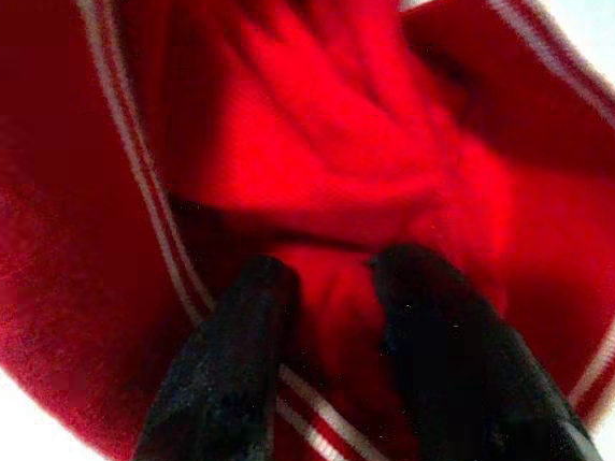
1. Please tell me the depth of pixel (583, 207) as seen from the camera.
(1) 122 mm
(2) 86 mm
2
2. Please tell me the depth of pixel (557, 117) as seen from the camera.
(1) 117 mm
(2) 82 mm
2
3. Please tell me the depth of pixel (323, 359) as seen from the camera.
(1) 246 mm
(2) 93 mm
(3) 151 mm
2
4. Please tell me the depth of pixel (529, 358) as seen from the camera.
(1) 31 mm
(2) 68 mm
2
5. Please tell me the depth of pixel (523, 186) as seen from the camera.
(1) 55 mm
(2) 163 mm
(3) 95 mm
3
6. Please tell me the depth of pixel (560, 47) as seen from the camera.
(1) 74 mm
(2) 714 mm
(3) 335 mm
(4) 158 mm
1
